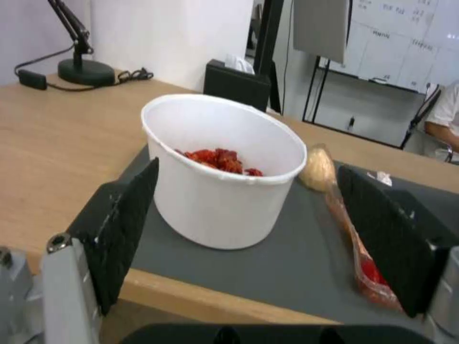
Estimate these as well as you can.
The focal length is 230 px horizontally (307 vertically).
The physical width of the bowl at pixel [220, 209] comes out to 0.172m.
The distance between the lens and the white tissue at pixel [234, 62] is 0.716m.
